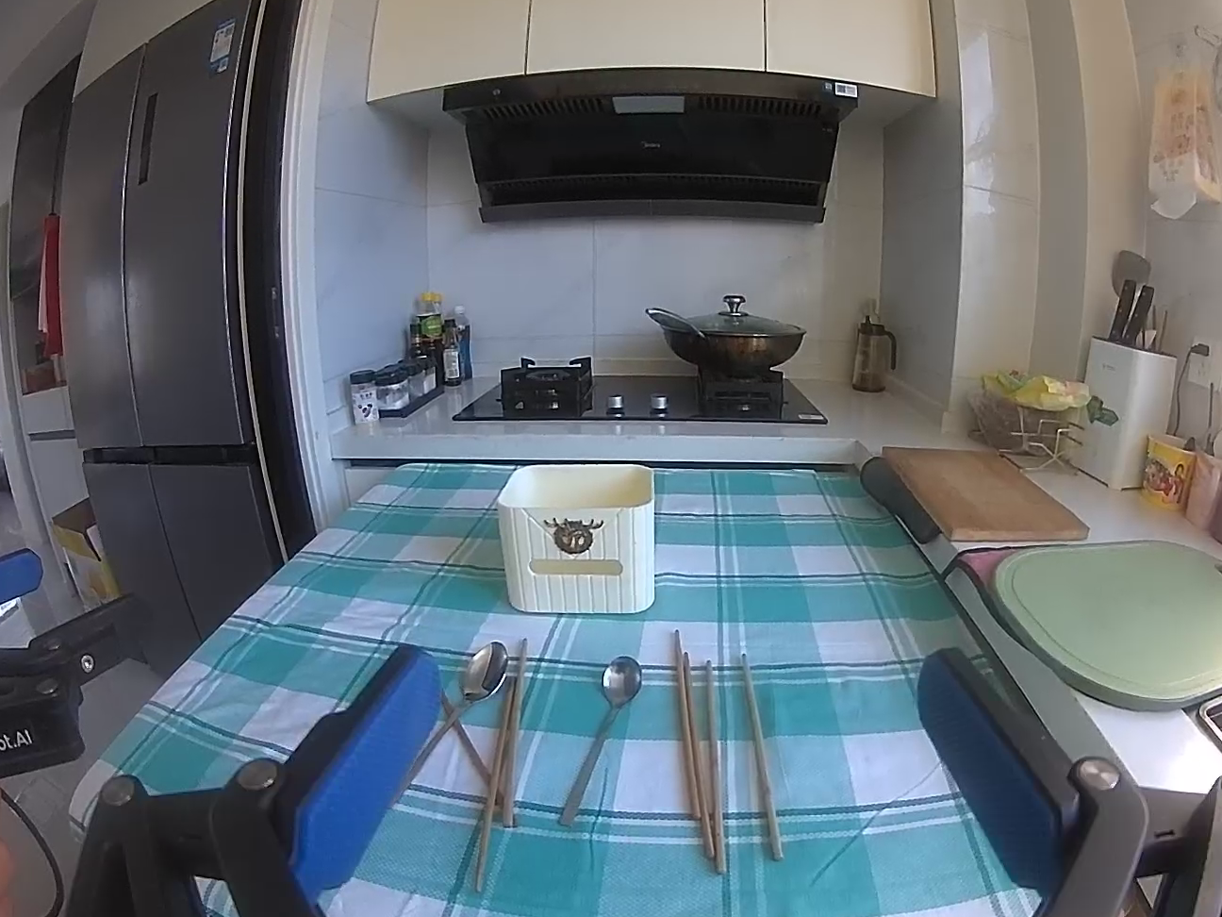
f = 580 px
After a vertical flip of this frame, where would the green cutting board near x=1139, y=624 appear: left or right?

right

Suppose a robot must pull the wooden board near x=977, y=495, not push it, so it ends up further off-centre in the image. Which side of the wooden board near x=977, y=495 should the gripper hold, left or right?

right

